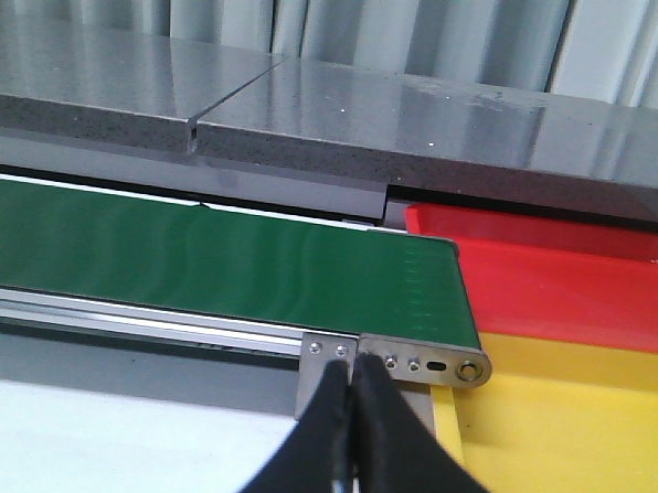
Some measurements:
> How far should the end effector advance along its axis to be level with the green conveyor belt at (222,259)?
about 10.2in
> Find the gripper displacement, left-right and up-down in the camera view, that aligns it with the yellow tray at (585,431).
6.1in right and 6.8in down
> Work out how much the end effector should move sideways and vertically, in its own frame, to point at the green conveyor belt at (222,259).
3.7in left and 2.7in down
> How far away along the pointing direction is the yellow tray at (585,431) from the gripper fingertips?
about 8.1in
